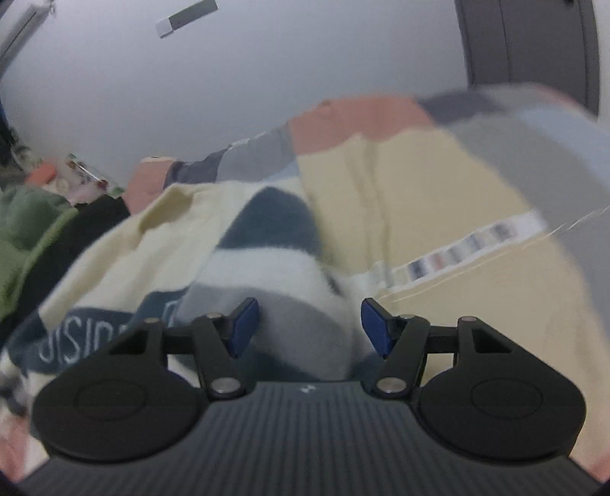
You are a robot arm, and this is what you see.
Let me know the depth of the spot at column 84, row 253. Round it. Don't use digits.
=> thirty-three centimetres
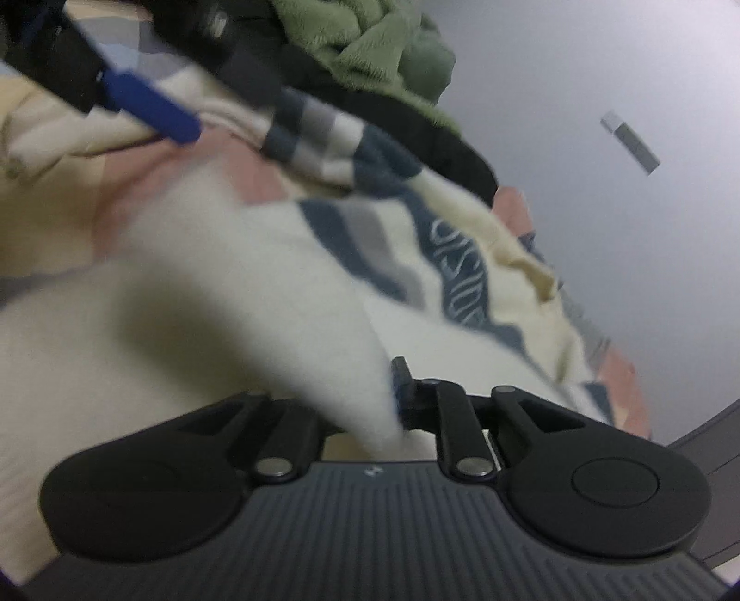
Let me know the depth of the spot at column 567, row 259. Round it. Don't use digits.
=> one hundred forty-eight centimetres
